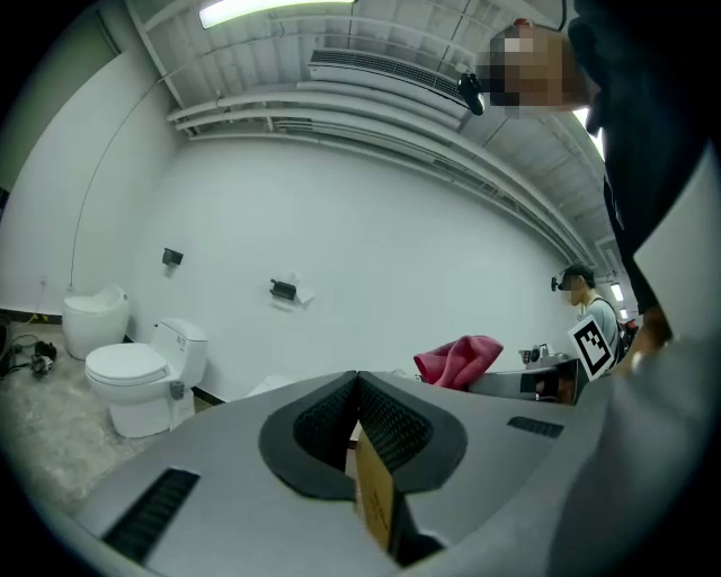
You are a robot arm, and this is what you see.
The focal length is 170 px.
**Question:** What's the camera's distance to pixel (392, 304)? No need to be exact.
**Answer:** 118 cm

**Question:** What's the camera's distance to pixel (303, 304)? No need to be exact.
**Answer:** 111 cm

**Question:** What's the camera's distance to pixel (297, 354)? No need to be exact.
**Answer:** 107 cm

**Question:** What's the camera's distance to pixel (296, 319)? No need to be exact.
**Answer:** 110 cm

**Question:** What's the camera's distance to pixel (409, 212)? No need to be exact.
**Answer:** 127 cm

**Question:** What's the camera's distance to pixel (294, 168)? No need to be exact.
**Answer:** 122 cm

